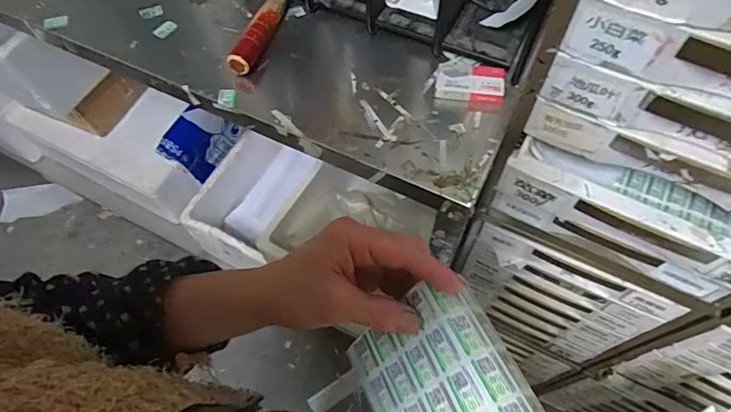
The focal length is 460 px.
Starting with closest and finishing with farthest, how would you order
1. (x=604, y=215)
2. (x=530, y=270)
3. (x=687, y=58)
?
(x=687, y=58) < (x=604, y=215) < (x=530, y=270)

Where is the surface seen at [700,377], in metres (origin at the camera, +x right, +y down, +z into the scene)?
(0.501, 0.257, 0.679)

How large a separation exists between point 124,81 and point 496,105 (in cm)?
114.5

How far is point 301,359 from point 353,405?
0.622 feet

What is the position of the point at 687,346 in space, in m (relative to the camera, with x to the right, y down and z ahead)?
(0.441, 0.192, 0.623)

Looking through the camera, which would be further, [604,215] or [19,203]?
[19,203]

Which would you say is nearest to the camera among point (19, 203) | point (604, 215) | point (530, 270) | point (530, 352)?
point (604, 215)

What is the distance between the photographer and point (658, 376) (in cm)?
74.8

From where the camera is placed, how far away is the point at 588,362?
83.9 cm

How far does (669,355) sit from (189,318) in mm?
682

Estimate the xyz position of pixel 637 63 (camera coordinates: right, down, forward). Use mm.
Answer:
(201, -105, 337)

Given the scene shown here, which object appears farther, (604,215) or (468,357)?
(604,215)

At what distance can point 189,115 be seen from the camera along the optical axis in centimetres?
121.2

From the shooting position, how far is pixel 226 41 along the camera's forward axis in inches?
21.52

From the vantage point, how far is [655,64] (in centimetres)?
33.1

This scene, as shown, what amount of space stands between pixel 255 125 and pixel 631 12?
35.4 cm

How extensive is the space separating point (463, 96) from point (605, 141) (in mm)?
143

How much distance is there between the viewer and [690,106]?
1.114 feet

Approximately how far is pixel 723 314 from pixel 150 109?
129.0 centimetres

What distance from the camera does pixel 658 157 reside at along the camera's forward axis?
1.280ft

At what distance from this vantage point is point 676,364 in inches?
26.98

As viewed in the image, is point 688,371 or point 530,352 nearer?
point 688,371

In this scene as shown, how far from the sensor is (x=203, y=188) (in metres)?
1.221
